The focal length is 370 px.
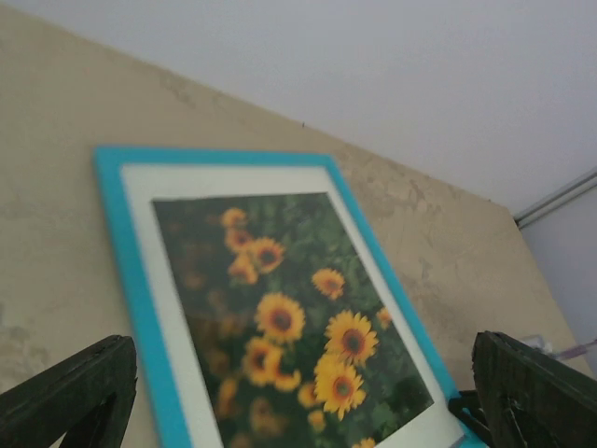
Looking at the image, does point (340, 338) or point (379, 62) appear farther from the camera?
point (379, 62)

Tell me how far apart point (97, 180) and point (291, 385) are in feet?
0.929

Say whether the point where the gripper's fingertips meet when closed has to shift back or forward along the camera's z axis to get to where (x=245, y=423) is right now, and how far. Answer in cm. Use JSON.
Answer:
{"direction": "forward", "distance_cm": 21.6}

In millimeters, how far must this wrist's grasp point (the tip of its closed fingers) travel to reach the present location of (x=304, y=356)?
296

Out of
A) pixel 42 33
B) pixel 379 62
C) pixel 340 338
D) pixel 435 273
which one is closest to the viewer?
pixel 340 338

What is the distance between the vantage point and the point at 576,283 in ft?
2.509

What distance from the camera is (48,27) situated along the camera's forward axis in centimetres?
45.0

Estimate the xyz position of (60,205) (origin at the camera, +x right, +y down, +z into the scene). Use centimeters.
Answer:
(-22.5, -1.8, 33.9)

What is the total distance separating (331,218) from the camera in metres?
0.515

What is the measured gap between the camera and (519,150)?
2.334ft

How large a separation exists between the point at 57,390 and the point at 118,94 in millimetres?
464

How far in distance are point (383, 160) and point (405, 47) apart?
0.723ft

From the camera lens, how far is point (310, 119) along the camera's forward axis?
61.2cm

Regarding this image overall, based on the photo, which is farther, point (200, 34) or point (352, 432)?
point (200, 34)

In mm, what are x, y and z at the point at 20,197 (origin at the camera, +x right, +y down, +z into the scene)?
(-251, -25, 324)

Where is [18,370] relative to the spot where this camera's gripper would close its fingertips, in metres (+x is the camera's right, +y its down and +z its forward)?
(-0.205, 0.071, 0.165)

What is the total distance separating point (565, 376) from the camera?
65mm

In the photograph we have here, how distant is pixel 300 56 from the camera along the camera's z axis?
20.42 inches

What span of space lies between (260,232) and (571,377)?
1.257 ft

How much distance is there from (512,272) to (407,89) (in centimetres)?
42.3

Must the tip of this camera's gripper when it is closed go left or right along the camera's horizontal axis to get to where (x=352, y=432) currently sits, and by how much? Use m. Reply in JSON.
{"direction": "right", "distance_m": 0.050}

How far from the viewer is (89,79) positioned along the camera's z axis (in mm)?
437

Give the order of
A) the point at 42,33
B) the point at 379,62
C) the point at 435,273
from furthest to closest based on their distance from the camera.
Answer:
the point at 435,273, the point at 379,62, the point at 42,33

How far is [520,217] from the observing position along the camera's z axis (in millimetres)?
896

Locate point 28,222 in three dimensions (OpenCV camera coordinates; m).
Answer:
(-0.238, -0.002, 0.317)

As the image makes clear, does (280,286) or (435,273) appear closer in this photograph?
(280,286)

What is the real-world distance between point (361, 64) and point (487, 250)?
43.5cm
